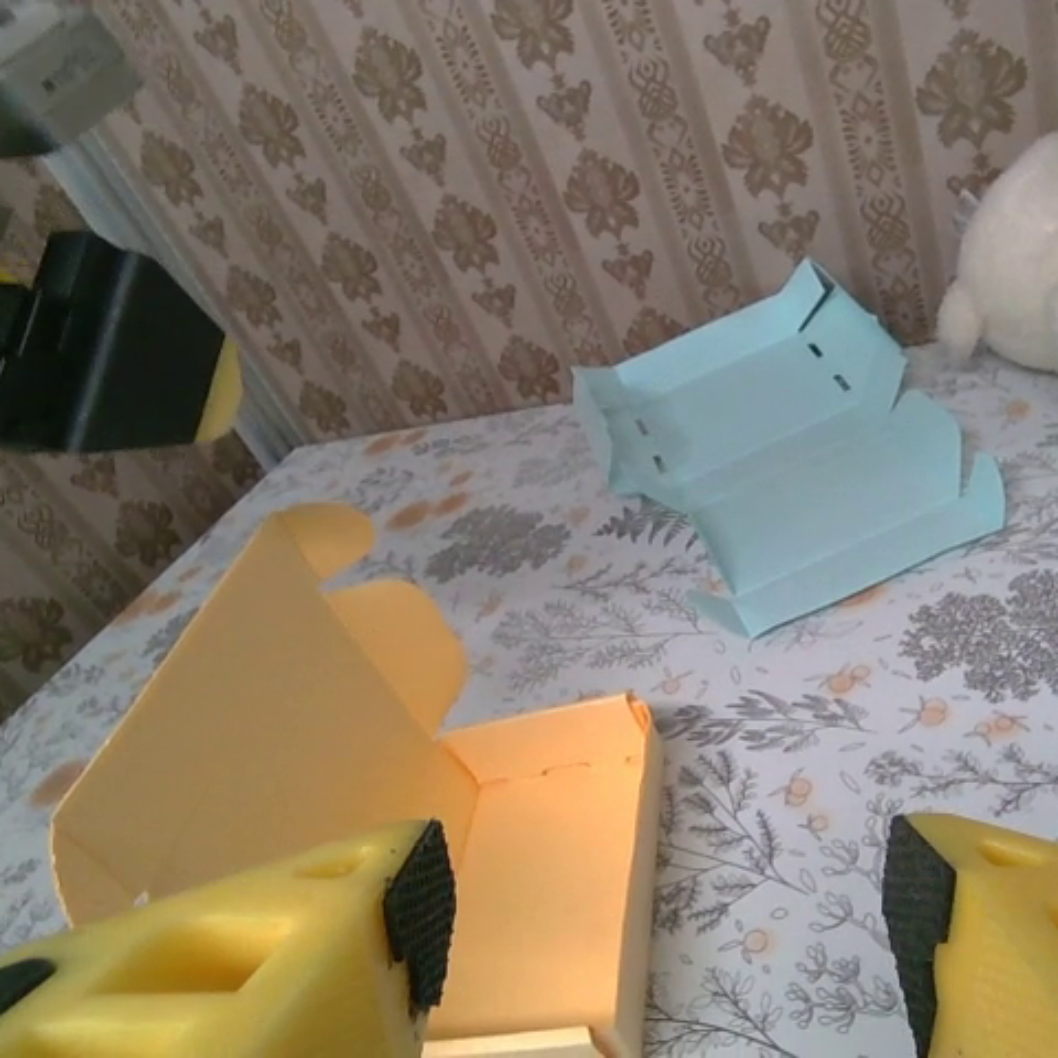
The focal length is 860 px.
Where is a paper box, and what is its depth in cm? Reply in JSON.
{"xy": [283, 737], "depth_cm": 31.2}
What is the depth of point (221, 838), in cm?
27.7
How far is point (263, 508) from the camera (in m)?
0.84
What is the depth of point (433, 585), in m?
0.61
